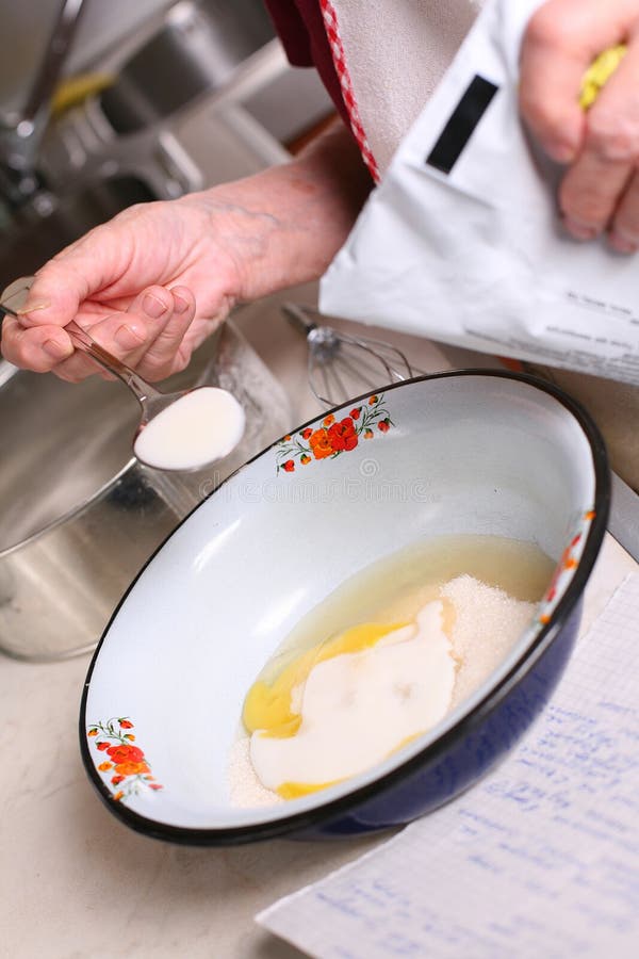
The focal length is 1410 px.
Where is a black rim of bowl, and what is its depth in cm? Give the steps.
Position in the image: (437, 744)
Opposite edges: (156, 838), (607, 458)
Apparent span = √((607 − 156)² + (838 − 458)²) = 590 px
Actual span ≈ 21.5 cm
Distance = focal length × actual span / apparent span = 1410 × 21.5 / 590 = 51.4 cm
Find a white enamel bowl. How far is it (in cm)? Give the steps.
Position in the image: (301, 563)
Opposite edges: (97, 789), (583, 413)
Apparent span = √((583 − 97)² + (789 − 413)²) = 614 px
Actual span ≈ 28.0 cm
Distance = focal length × actual span / apparent span = 1410 × 28.0 / 614 = 64.3 cm
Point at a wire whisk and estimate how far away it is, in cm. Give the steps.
Position in the image: (346, 360)
Opposite edges: (282, 311), (409, 378)
Apparent span = √((409 − 282)² + (378 − 311)²) = 144 px
Actual span ≈ 8.4 cm
Distance = focal length × actual span / apparent span = 1410 × 8.4 / 144 = 82.2 cm
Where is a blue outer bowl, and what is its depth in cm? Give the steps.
Position in the image: (438, 753)
Opposite edges: (123, 817), (608, 485)
Apparent span = √((608 − 123)² + (817 − 485)²) = 588 px
Actual span ≈ 22.1 cm
Distance = focal length × actual span / apparent span = 1410 × 22.1 / 588 = 53.0 cm
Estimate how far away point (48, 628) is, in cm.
74.9
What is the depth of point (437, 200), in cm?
54.8
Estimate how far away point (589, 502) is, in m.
0.550
